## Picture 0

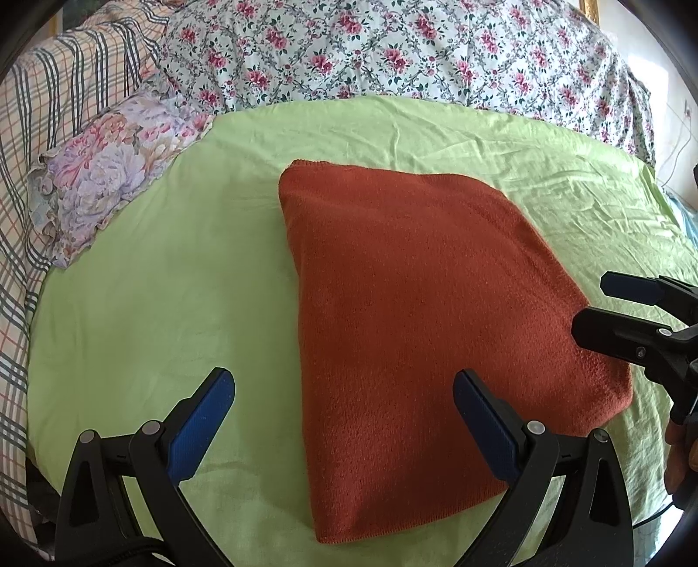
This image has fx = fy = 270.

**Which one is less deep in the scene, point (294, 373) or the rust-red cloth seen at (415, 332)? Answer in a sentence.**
That would be the rust-red cloth seen at (415, 332).

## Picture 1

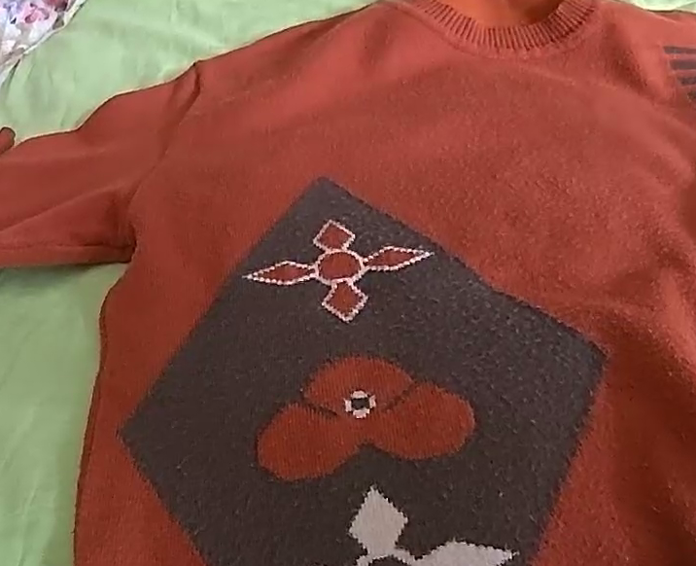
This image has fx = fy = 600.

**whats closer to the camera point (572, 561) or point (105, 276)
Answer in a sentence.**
I'd say point (572, 561).

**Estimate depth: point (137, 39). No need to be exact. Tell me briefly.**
Roughly 50 centimeters from the viewpoint.

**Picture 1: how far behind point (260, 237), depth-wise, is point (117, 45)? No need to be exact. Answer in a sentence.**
It's 23 centimeters deeper.

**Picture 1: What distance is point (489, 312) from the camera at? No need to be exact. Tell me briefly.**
Depth: 22 centimeters.

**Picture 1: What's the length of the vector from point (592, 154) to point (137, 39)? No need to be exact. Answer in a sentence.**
I'd say 41 centimeters.

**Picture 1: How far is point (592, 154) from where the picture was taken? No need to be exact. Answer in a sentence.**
The depth is 30 centimeters.

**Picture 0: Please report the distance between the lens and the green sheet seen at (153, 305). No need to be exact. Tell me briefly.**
22 centimeters or so.

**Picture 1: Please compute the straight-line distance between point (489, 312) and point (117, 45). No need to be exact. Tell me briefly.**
approx 45 centimeters

